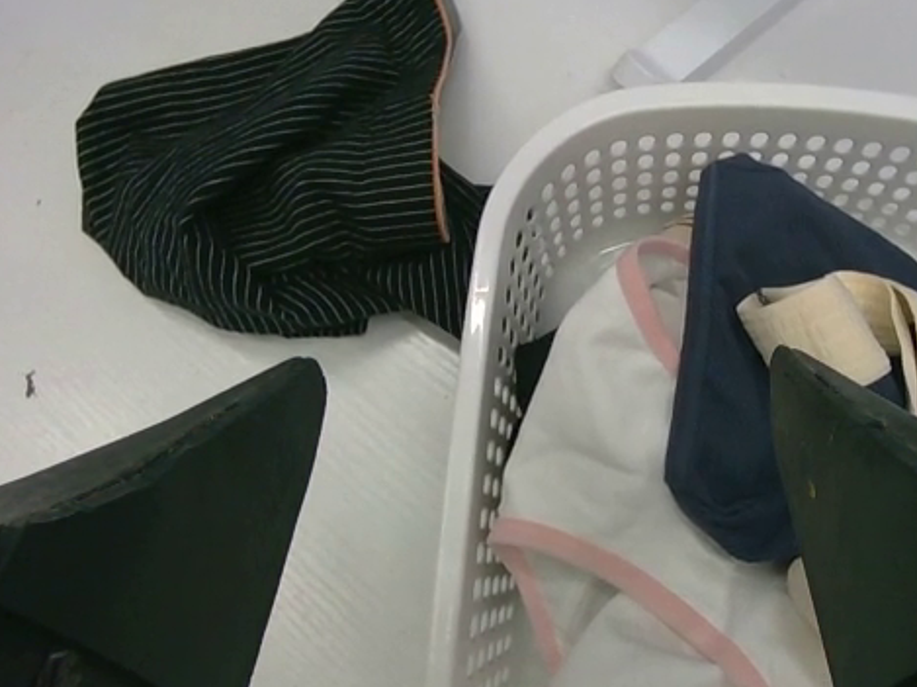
The pink-trimmed white underwear @ (x=607, y=462) sideways from the fingers: how far, in millimeters? Roughly is fine.
17 mm to the right

The striped underwear @ (x=274, y=188) sideways from the fingers: how far, in millimeters? Roughly is fine.
122 mm to the left

The white basket @ (x=509, y=247) sideways from the fingers: how far, in millimeters? Roughly is fine.
17 mm to the left

Depth estimate for the white basket @ (x=509, y=247), please. [millimeters] Roughly is fine.
Approximately 293 mm

Is the striped underwear @ (x=274, y=188) still farther away than 320 mm along the line the tool tip is pointing? Answer yes or no.
No

What's the forward offset of the pink-trimmed white underwear @ (x=607, y=462) from the fingertips along the tool axis, in millimeters? Roughly is fine.
Approximately 28 mm

